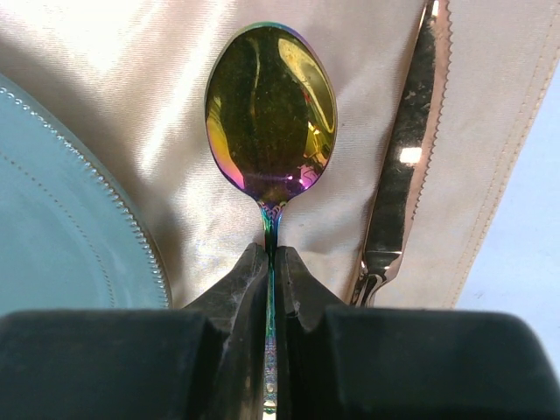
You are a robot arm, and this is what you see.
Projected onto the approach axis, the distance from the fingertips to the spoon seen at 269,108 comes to 0.8 centimetres.
